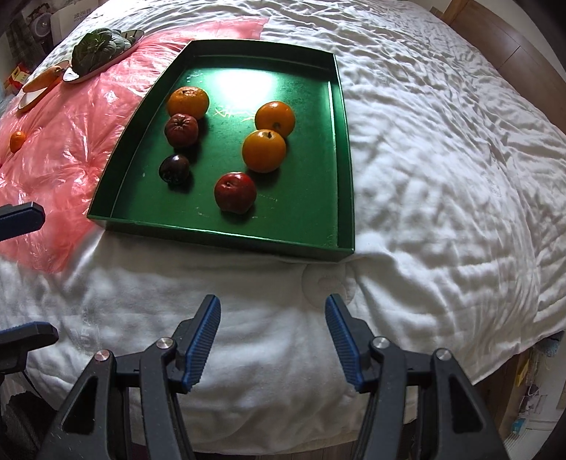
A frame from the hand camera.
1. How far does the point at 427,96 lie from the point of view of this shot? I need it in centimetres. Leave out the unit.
31.7
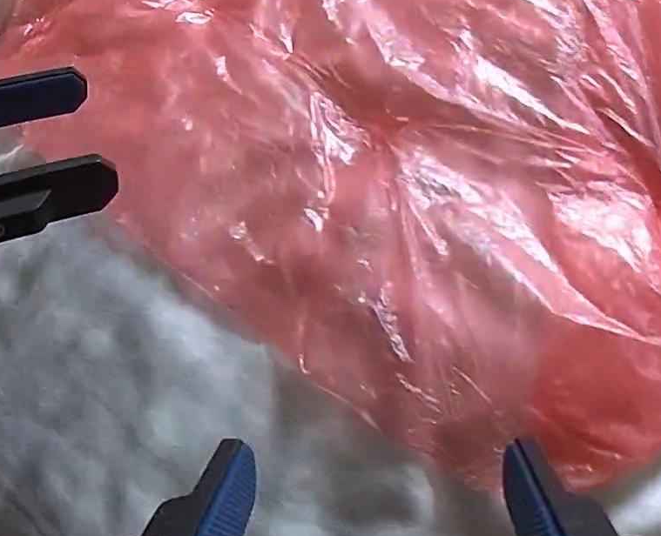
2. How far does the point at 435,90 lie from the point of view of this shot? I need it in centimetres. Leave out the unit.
19.7
